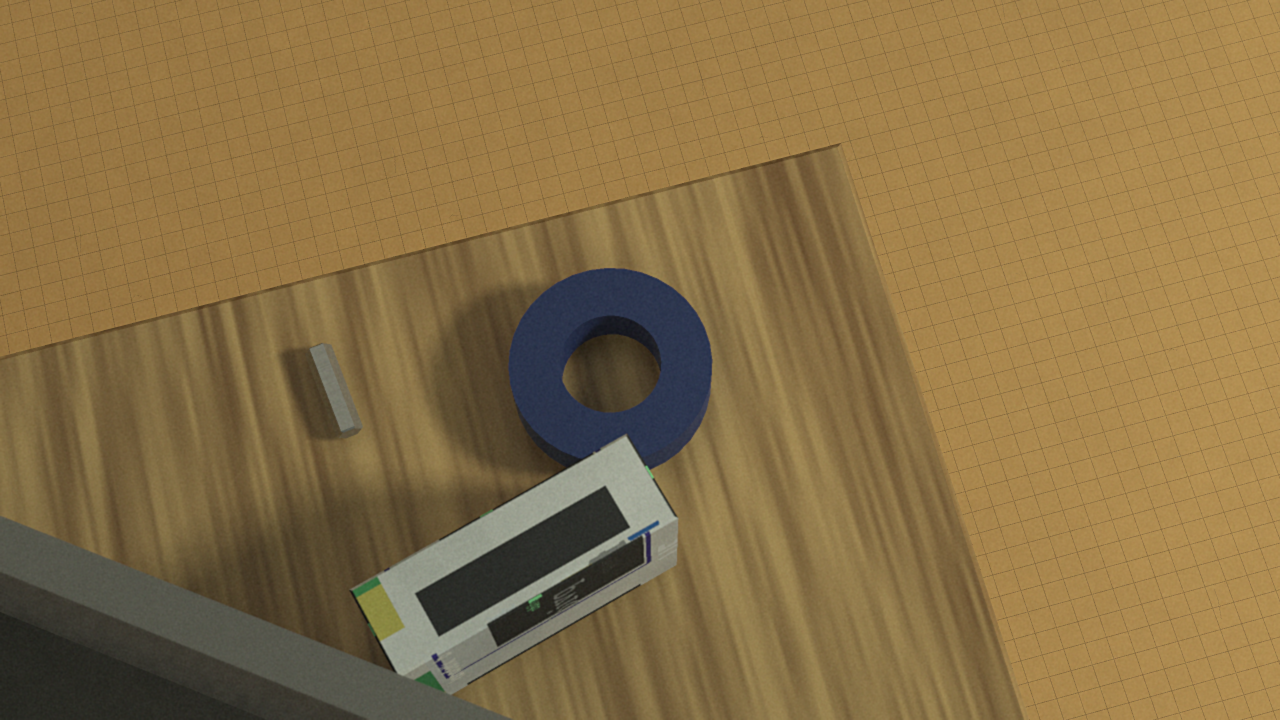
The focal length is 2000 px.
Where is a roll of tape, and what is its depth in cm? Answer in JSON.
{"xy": [589, 318], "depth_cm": 63.3}
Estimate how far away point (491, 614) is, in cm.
55.8
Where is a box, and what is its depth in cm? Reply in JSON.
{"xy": [522, 570], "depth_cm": 56.1}
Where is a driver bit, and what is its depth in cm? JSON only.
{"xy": [333, 390], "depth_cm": 63.9}
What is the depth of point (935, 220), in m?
1.34
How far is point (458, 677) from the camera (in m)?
0.60
